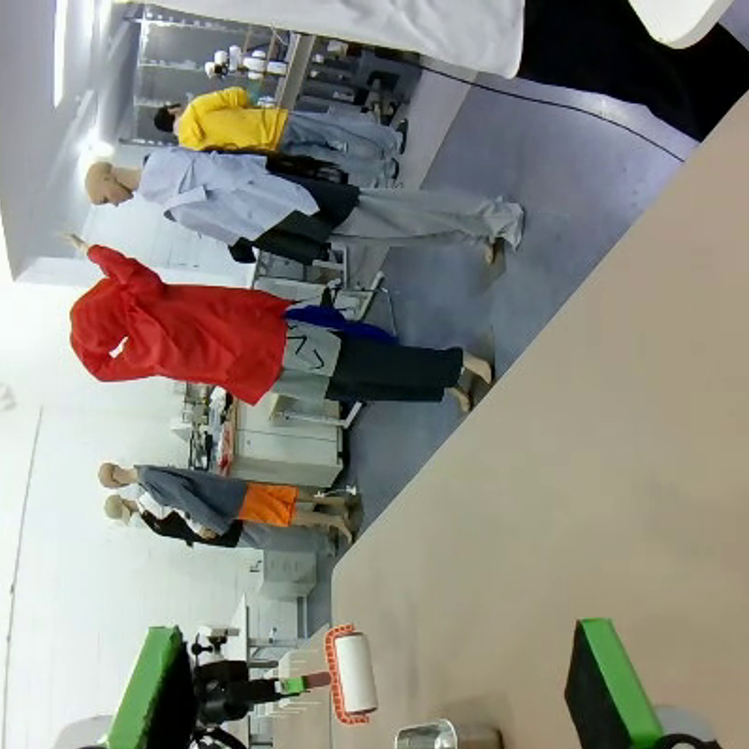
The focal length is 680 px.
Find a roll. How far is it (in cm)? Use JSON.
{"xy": [354, 657], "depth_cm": 86.9}
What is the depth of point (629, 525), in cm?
51.0
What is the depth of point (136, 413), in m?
5.232
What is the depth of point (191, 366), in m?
2.503
